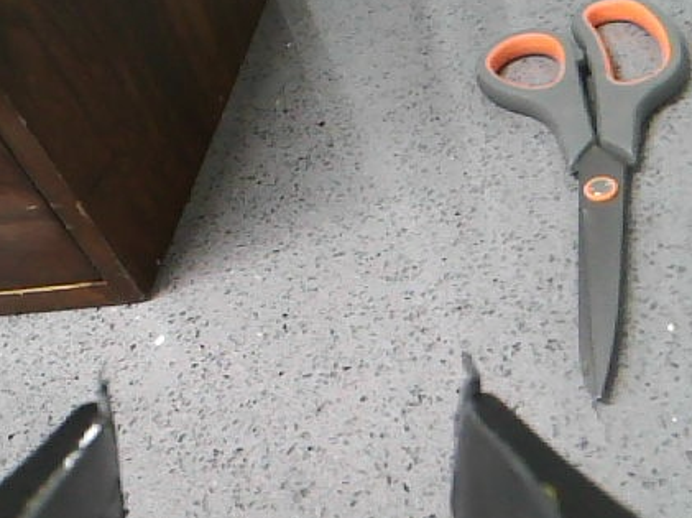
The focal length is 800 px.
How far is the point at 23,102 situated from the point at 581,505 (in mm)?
227

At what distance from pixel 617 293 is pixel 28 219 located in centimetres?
20.8

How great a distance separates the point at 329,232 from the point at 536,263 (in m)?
0.084

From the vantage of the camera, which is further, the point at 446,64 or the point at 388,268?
the point at 446,64

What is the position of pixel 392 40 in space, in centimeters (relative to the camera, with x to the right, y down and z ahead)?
(2.3, -11.2, 41.2)

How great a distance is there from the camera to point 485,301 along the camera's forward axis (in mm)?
278

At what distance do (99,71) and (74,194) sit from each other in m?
0.051

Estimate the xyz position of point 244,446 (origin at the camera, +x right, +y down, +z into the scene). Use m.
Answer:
(-0.034, 0.062, 0.265)

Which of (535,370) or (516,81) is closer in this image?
(535,370)

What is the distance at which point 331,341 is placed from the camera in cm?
28.6

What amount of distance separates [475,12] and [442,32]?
20mm

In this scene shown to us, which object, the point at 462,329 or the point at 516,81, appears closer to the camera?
the point at 462,329

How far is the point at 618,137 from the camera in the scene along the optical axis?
30.1 cm

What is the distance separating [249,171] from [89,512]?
0.281 metres

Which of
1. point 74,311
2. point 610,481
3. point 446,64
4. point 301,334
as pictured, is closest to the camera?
point 610,481

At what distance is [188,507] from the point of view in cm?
25.4

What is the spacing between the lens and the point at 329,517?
23.9 centimetres

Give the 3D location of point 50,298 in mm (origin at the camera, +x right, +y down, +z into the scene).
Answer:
(-125, 17, 332)

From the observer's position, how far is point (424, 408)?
25.5 cm

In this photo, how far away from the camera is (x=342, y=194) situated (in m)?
0.338

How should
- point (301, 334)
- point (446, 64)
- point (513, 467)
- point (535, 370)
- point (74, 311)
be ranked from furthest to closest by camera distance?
point (446, 64) > point (74, 311) > point (301, 334) > point (535, 370) > point (513, 467)

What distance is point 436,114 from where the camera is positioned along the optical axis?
0.359m

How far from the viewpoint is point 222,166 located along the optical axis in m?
0.377
